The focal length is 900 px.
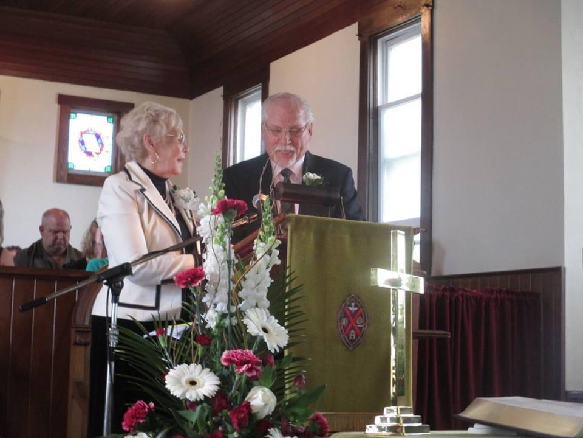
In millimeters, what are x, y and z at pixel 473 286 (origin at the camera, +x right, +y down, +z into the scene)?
(1281, 471, 6305)

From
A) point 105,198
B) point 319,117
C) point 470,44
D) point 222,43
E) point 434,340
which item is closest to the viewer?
point 105,198

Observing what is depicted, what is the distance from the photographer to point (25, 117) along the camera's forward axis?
10203 millimetres

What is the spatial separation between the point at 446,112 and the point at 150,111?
379 centimetres

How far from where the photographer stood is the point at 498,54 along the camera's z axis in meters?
6.41

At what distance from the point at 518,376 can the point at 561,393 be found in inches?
11.5

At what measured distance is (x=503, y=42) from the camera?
637cm

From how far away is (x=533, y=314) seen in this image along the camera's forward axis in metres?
5.75

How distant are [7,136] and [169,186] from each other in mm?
7109

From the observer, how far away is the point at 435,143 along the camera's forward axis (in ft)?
22.8

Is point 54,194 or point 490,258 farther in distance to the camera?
point 54,194

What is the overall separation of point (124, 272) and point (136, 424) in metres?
1.34

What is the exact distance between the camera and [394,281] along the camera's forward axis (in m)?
1.63

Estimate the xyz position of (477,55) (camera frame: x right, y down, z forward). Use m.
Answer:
(1.36, -1.20, 6.61)

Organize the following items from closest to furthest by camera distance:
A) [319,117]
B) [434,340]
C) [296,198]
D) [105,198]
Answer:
[296,198] → [105,198] → [434,340] → [319,117]

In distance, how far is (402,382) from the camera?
1646mm

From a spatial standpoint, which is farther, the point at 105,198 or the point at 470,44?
the point at 470,44

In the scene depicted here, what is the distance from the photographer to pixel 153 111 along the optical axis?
3521 millimetres

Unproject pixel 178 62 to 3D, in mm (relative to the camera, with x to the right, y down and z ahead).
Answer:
(-1373, -1906, 10953)

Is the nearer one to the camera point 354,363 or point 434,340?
point 354,363

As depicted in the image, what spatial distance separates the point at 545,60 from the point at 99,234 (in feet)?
11.3

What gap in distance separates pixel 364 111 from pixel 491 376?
297 centimetres

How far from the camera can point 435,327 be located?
217 inches
